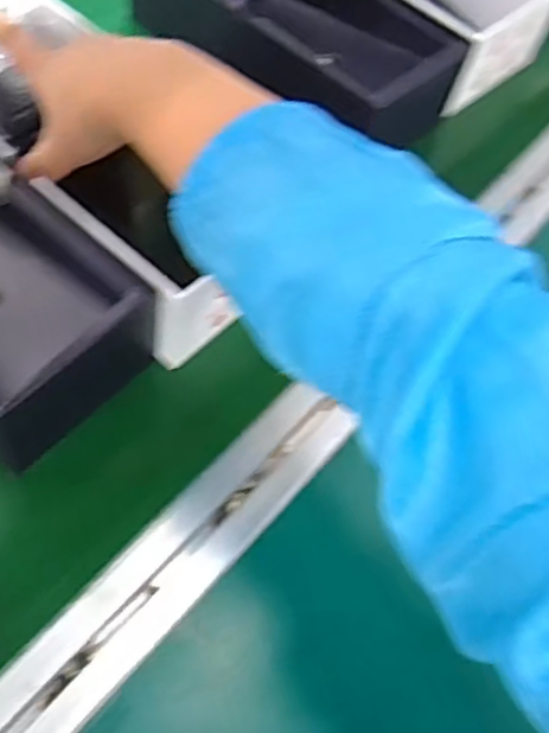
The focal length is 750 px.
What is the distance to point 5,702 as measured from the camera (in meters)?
0.344

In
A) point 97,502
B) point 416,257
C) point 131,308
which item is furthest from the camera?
point 97,502

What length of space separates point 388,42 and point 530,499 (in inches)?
17.72

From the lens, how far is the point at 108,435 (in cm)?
47.3

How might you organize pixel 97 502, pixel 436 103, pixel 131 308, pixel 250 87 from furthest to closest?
pixel 436 103 > pixel 97 502 > pixel 131 308 > pixel 250 87

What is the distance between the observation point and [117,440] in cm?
47.5

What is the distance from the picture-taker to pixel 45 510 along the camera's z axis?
0.463 m

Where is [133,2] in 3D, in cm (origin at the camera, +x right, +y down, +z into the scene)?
(-11.6, -30.0, 60.2)

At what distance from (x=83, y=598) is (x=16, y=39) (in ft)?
1.089

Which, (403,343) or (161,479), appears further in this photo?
(161,479)

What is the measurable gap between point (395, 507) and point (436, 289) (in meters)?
0.073

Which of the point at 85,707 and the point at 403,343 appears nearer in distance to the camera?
the point at 403,343

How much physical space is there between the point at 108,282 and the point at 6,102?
189 millimetres

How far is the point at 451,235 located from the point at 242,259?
7.9cm

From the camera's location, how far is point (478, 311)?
0.241 m

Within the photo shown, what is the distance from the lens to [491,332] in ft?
0.785

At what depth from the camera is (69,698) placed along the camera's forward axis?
0.355 meters

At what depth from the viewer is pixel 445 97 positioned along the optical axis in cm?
59.1

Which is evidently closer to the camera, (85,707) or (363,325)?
(363,325)

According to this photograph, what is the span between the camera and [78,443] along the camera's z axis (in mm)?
467

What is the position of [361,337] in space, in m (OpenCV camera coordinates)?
(0.028, -0.010, 0.257)

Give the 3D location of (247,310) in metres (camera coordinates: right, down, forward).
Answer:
(-0.012, -0.023, 0.306)

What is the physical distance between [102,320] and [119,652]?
167 millimetres
